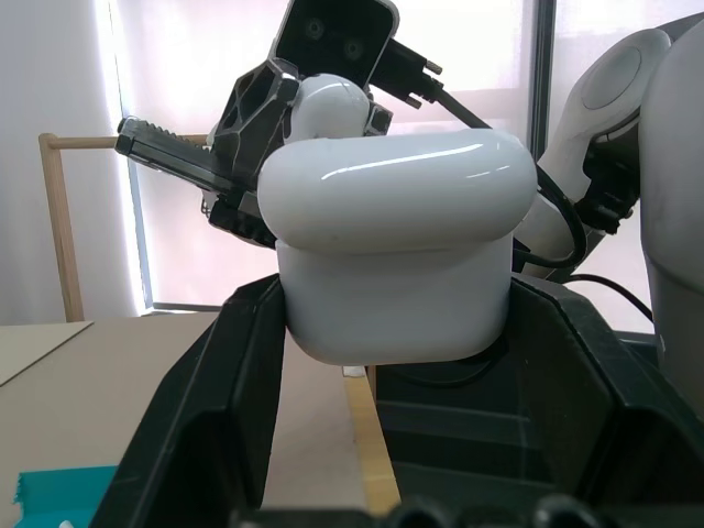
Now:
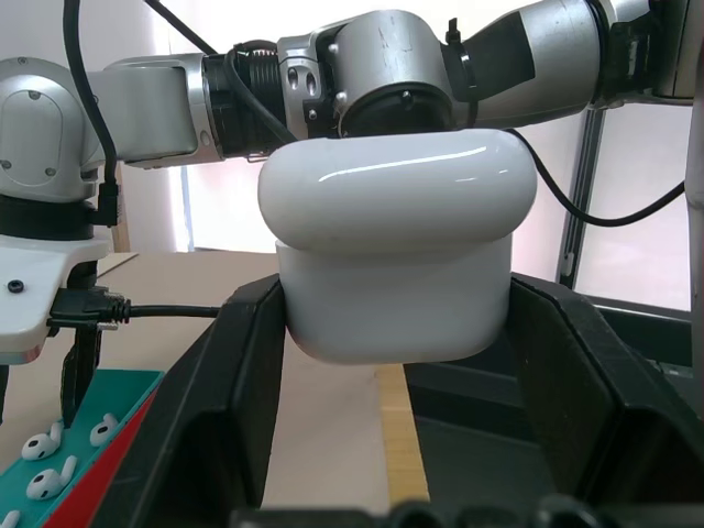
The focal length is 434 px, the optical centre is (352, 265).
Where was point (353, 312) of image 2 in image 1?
moved
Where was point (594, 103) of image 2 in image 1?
hidden
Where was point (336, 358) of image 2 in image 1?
on the gripper
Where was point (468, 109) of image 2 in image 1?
hidden
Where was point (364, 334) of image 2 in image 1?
moved
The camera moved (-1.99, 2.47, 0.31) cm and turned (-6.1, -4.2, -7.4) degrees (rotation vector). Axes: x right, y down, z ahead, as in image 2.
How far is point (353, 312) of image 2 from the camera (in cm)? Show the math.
Match in image 1: it moved, so can't triangulate
Estimated depth ≈ 8.9 cm
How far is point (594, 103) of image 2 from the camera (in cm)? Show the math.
Match in image 1: hidden, so can't triangulate
Estimated depth ≈ 25.8 cm
